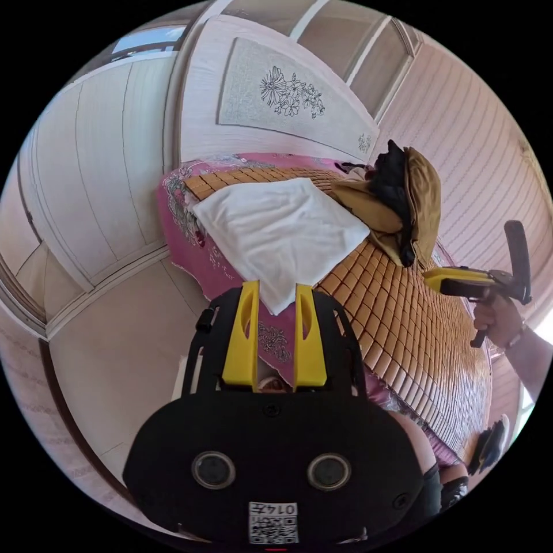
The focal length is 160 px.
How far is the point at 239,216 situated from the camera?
0.293 m

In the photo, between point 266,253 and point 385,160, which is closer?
point 266,253

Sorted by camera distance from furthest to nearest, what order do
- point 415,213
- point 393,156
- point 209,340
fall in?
point 393,156
point 415,213
point 209,340

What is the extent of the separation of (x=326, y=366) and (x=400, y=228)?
1.427 feet

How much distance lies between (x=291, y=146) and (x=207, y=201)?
0.624 metres

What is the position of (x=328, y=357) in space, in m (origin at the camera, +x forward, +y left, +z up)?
(0.069, -0.024, -0.035)

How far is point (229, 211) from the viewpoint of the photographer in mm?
292

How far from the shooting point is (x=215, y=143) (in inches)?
15.60

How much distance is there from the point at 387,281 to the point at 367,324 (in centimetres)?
16.0

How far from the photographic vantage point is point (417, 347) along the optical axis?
0.258 meters

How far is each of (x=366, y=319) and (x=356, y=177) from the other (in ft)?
1.912

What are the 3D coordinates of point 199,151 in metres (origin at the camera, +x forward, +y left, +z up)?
(0.382, 0.251, 0.417)

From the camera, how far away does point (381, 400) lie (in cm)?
22.3

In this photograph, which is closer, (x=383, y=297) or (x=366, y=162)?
(x=383, y=297)

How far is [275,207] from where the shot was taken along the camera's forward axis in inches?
13.20

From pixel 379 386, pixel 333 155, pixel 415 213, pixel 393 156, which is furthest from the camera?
pixel 333 155

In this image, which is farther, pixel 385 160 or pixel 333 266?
pixel 385 160

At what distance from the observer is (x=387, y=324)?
0.879ft

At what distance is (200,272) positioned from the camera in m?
0.460

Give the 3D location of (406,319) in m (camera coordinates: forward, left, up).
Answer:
(0.294, -0.291, -0.083)

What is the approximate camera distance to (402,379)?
213mm

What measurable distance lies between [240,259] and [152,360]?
0.675m

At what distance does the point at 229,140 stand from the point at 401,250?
651 millimetres
